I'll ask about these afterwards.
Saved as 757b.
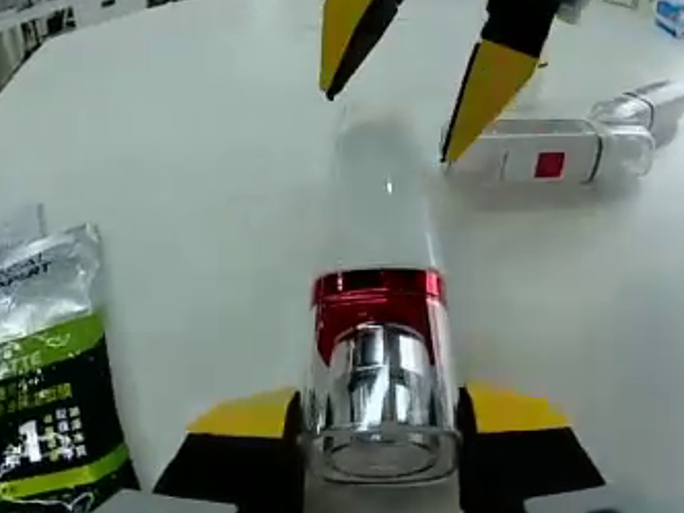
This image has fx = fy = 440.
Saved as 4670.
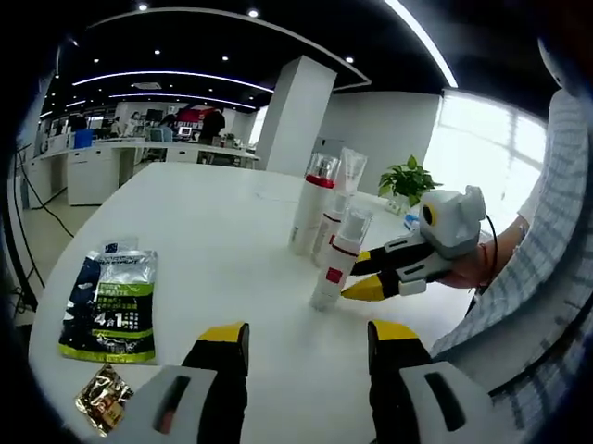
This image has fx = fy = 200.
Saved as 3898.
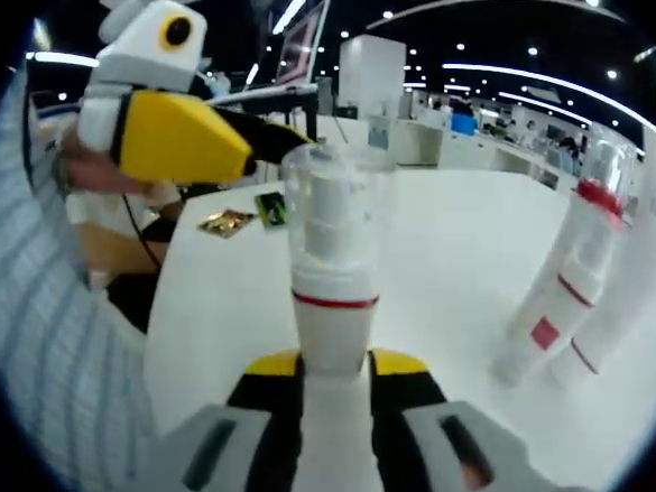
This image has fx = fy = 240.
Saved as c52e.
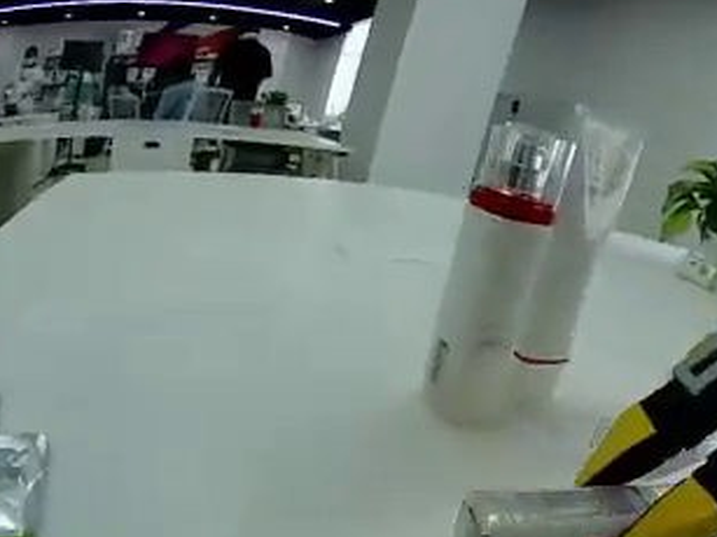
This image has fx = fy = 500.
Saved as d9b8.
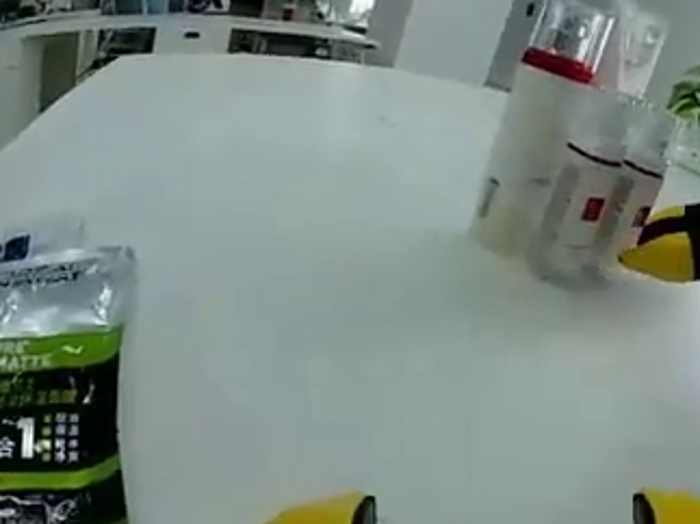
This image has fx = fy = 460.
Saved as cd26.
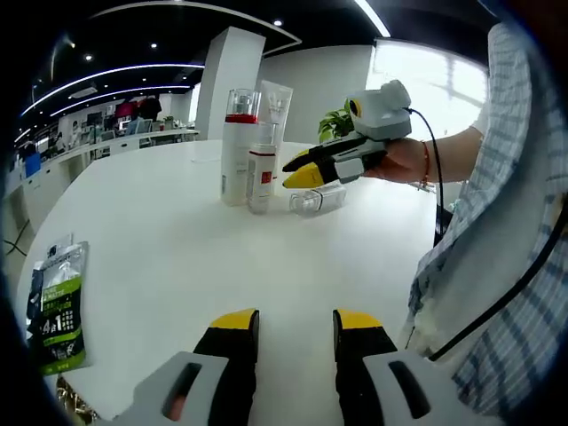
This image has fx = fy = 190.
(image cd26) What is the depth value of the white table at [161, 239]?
16.3 cm.
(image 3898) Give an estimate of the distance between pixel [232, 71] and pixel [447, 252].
525.4 cm.
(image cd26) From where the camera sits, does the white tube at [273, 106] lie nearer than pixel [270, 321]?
No.
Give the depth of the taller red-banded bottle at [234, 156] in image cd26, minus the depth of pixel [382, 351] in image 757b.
12.1 cm.
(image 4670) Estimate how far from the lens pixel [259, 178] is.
84.5 cm.
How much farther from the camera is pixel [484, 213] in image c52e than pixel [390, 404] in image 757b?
14.8 cm.
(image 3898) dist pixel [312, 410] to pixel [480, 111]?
606.2 cm.
